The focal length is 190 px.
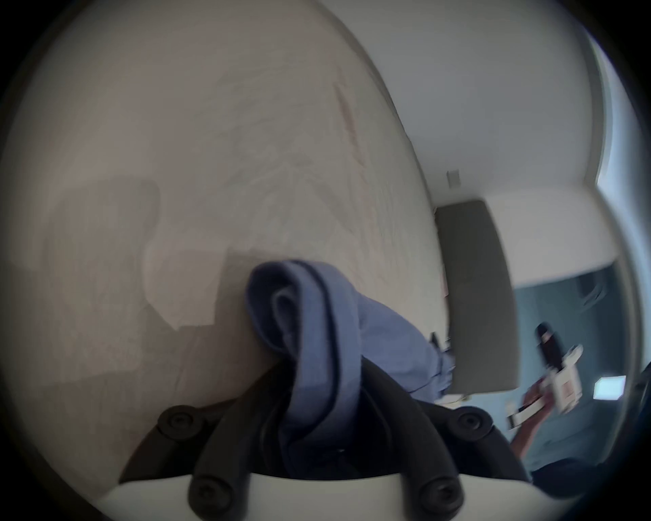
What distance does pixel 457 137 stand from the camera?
935 mm

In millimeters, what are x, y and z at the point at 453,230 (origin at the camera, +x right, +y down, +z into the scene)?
(1019, -250, 1315)

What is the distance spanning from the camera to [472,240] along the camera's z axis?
1.177m

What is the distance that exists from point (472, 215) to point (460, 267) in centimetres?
48.5

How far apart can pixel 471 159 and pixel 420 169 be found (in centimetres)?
45.0

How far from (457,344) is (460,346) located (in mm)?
24

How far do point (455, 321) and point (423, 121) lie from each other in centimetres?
132.0

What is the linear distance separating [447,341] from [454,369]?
0.632 ft

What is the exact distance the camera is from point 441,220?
1.418 meters

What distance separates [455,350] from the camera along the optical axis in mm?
934

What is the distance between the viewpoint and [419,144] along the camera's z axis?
109.6 cm

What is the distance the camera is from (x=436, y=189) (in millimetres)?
1388

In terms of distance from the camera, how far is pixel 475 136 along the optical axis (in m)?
0.867

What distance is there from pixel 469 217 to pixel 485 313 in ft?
2.585

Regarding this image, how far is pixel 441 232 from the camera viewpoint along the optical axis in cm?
136.9

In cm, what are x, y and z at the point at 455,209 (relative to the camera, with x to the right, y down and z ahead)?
(111.1, -44.4, 137.8)

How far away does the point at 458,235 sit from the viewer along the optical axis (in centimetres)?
127.1

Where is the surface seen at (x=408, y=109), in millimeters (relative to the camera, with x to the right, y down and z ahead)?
(523, -959, 894)
